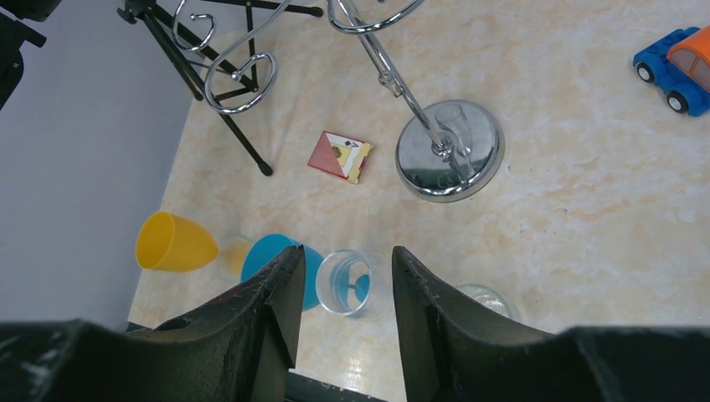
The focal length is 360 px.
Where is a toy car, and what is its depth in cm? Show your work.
Position in the image: (671, 64)
Edges: (671, 33), (671, 108)
Apparent size = 108 - 33 = 75 px
True size ≈ 8.4 cm
Distance = focal length × true size / apparent size = 360 × 8.4 / 75 = 40.3 cm
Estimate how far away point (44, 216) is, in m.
0.677
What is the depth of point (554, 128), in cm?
44.3
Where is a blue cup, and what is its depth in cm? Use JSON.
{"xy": [262, 249], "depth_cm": 40.4}
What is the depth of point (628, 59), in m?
0.426
